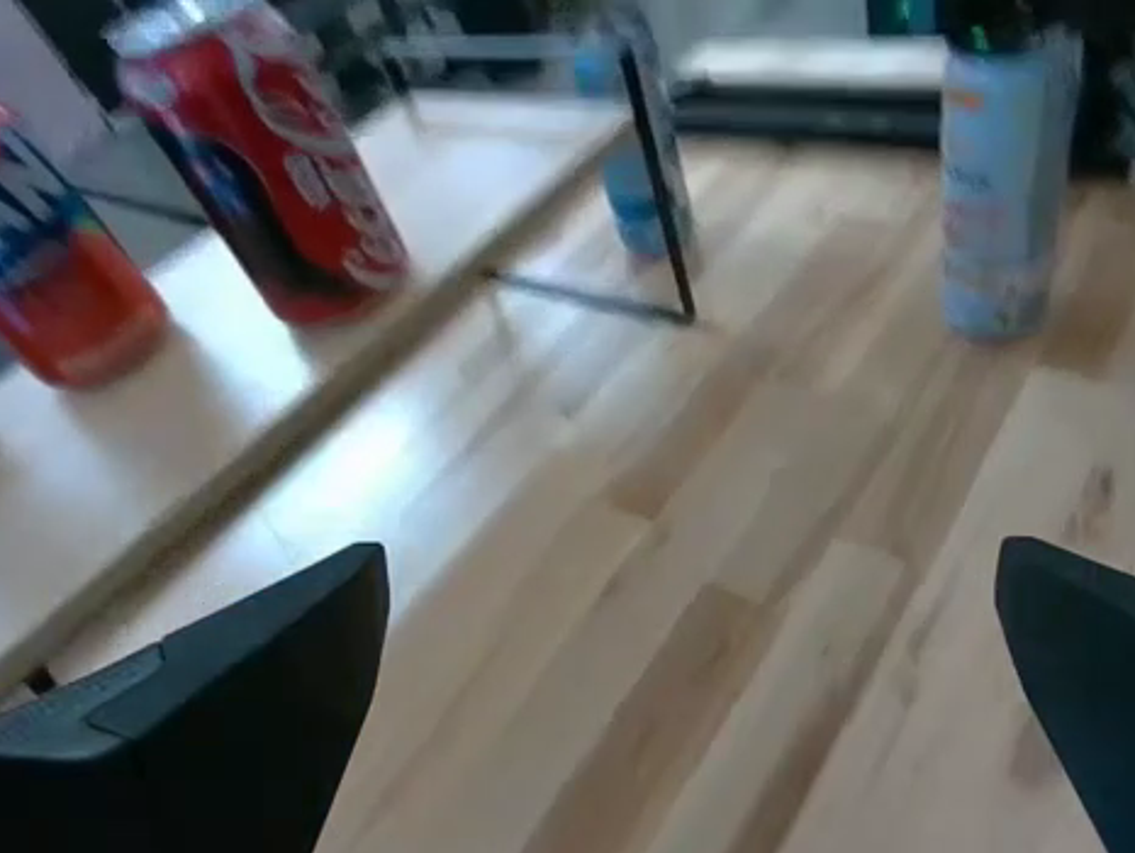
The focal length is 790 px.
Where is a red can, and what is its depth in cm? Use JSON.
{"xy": [220, 81], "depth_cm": 27.1}
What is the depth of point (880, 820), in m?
0.291
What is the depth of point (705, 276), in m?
0.559
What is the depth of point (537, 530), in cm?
43.4
